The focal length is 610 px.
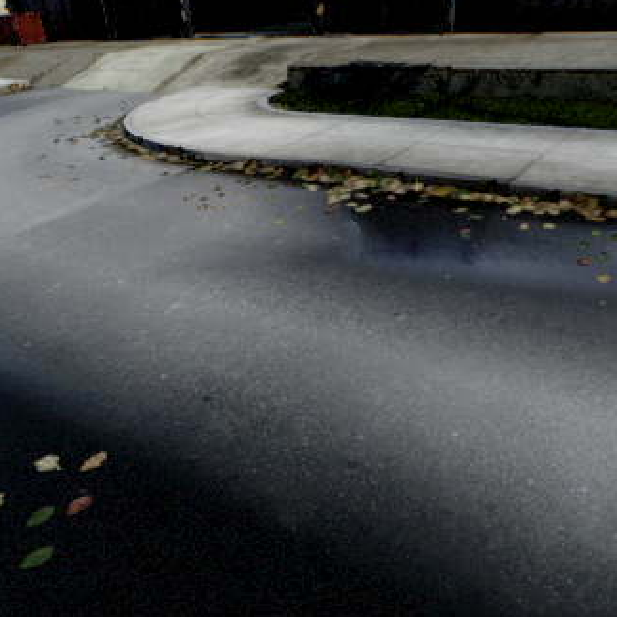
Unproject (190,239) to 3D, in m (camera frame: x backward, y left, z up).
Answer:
(-7.05, 1.37, 0.75)

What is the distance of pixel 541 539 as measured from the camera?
3011 mm

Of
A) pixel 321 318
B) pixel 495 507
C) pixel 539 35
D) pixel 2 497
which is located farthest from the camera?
pixel 539 35

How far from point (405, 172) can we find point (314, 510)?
19.1ft

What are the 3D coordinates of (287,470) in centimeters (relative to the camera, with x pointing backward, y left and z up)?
(-354, 13, -97)

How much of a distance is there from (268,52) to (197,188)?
33.7ft

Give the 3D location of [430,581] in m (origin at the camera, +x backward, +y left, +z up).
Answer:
(-2.82, -0.58, -1.30)

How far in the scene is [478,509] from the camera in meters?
3.21

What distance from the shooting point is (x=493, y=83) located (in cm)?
1224

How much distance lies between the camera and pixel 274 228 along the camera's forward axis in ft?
23.7

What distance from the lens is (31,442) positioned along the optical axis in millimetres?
3907

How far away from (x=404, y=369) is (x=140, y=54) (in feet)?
61.6

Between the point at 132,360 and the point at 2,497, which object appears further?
the point at 132,360

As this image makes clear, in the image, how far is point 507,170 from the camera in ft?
26.0

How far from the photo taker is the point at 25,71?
21.4 metres

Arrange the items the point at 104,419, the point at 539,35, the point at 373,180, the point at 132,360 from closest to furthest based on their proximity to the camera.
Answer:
1. the point at 104,419
2. the point at 132,360
3. the point at 373,180
4. the point at 539,35

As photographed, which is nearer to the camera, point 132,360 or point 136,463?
point 136,463

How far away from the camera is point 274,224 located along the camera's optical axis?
7.33 meters

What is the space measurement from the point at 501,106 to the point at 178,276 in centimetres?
769

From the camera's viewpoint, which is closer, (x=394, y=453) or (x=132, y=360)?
(x=394, y=453)

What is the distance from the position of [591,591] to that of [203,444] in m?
2.27

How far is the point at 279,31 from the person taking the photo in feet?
78.9

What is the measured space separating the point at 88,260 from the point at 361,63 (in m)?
9.51
